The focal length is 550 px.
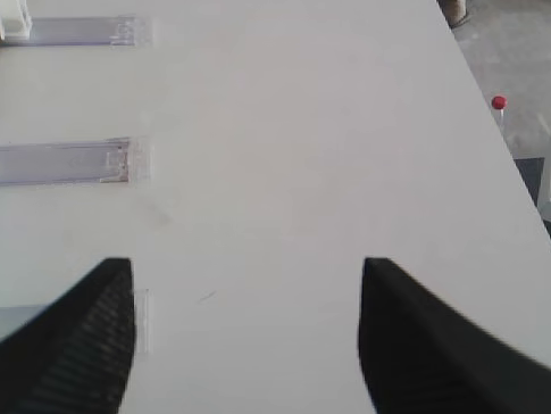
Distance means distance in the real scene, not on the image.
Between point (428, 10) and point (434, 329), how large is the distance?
1.644ft

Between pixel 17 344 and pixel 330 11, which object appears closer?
pixel 17 344

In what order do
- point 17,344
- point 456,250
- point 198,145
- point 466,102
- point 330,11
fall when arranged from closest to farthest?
point 17,344
point 456,250
point 198,145
point 466,102
point 330,11

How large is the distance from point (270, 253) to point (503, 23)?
1.787 meters

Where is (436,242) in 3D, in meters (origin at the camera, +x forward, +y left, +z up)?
(0.383, -0.109, -0.024)

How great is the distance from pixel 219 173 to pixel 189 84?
0.313ft

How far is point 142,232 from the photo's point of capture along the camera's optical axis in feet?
1.203

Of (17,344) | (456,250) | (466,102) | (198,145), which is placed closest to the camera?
(17,344)

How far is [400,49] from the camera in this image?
49.5 centimetres

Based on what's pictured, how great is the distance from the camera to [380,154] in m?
0.425

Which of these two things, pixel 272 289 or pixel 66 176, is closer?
pixel 272 289

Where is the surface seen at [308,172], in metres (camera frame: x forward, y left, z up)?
(0.409, -0.024, 0.026)

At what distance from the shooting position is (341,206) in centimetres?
39.3

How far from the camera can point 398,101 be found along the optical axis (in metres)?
0.458

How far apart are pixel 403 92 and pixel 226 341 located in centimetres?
25.8

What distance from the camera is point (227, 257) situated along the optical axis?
362mm

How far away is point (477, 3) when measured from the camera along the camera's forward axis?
191.1 centimetres

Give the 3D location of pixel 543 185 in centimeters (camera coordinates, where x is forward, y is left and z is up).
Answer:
(51.9, -24.2, 2.0)

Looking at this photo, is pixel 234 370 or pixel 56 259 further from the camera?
pixel 56 259

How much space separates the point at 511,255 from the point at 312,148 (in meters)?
0.155

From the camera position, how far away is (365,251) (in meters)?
0.374

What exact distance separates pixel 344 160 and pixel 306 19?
169 millimetres

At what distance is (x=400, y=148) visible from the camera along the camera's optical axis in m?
0.429
